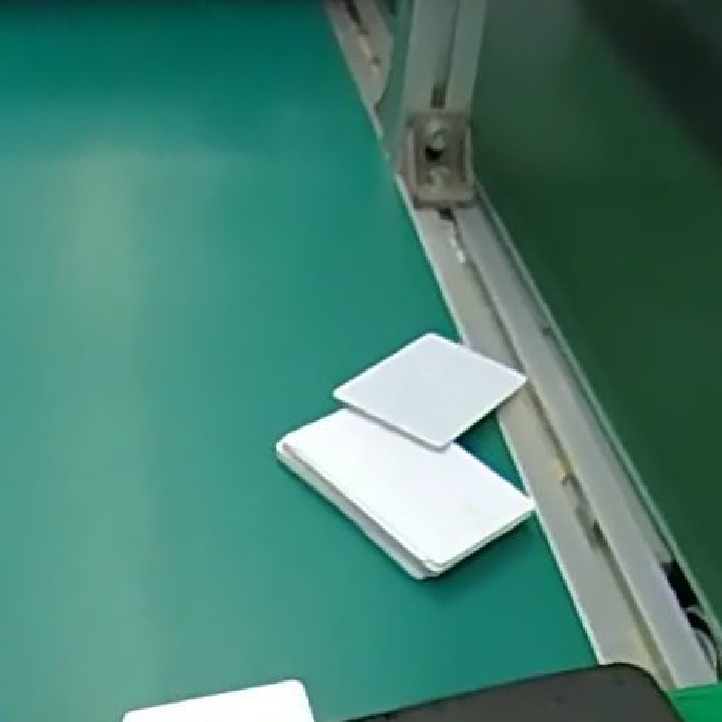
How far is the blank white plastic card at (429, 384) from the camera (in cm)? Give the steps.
Edges: (332, 394), (525, 378)
Physical size ≈ 8.5 cm
Size in pixels = √((525 − 332)² + (394 − 378)²) = 194 px
Focal length ≈ 1130 px
Distance = focal length × physical size ÷ size in pixels = 1130 × 8.5 ÷ 194 = 49.5 cm
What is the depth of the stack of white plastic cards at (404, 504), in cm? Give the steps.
Edges: (327, 414), (481, 550)
Physical size ≈ 8.1 cm
Size in pixels = √((481 − 327)² + (550 − 414)²) = 205 px
Distance = focal length × physical size ÷ size in pixels = 1130 × 8.1 ÷ 205 = 44.6 cm
